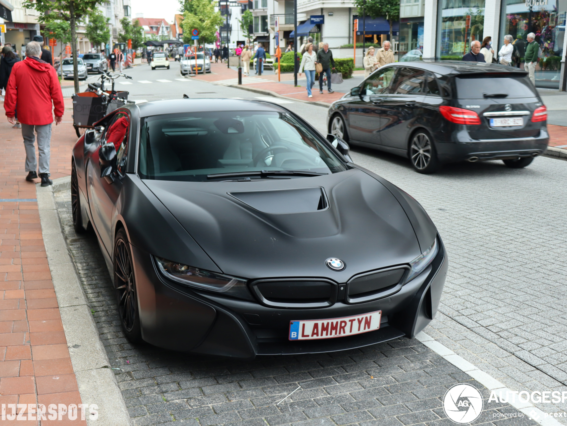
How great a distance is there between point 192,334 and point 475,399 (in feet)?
4.87

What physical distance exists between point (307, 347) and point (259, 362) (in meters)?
0.44

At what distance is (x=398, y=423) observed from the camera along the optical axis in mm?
2955

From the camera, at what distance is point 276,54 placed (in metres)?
30.9

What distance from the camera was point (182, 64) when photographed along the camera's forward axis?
45.8 metres

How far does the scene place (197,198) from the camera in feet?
12.3

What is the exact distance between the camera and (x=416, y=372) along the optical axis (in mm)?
3454

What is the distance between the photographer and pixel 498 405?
312 cm

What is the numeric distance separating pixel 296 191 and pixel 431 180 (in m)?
5.43

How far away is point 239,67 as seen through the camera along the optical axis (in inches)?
1240

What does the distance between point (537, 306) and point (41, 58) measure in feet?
49.5

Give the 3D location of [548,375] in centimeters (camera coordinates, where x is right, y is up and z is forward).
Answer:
(146, -89, 345)

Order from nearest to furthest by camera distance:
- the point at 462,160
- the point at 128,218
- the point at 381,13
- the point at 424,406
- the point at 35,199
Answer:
the point at 424,406, the point at 128,218, the point at 35,199, the point at 462,160, the point at 381,13

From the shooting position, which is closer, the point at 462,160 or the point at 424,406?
the point at 424,406

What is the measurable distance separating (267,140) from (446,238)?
2.31 metres

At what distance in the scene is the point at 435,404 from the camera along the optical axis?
10.3 ft

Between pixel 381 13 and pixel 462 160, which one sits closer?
pixel 462 160

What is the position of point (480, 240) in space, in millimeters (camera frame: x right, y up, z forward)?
(1887, -262, 5981)

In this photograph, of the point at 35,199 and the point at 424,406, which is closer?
the point at 424,406

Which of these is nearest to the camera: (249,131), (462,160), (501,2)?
(249,131)

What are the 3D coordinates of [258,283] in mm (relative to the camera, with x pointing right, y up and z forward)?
(-127, -356, 3166)

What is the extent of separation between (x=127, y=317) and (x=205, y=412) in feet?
3.29

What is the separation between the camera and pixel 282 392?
3.25 metres
